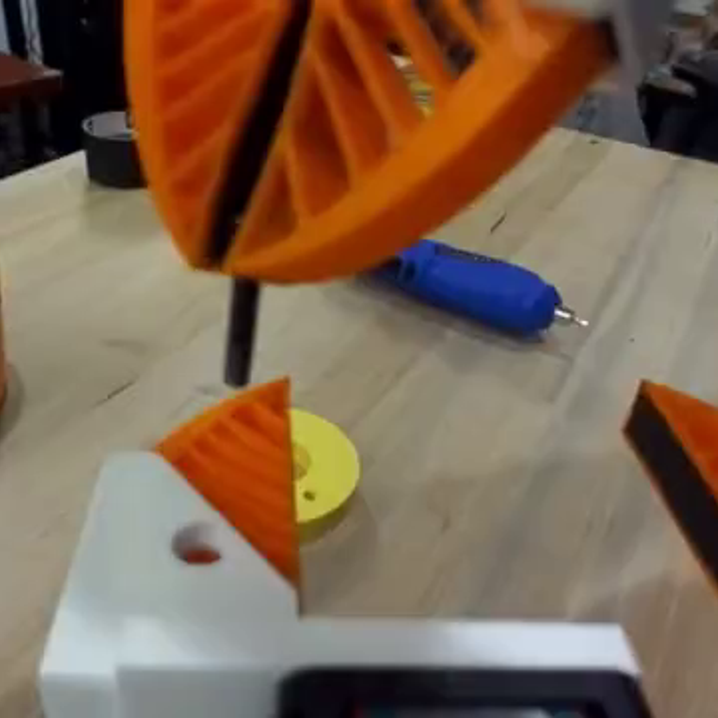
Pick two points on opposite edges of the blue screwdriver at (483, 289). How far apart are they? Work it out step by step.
Real size ≈ 4.4 cm
Endpoints: (474, 318), (493, 259)
Size in pixels = √((493 - 474)² + (318 - 259)²) = 62 px
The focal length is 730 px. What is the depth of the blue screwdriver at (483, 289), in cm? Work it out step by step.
Distance from the camera = focal length · real size / size in pixels = 730 · 4.4 / 62 = 51.8 cm
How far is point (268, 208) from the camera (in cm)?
12.9
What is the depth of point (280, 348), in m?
0.499
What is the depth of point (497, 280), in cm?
51.2
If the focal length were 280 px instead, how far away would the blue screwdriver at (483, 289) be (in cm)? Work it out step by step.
Distance from the camera = focal length · real size / size in pixels = 280 · 4.4 / 62 = 19.9 cm
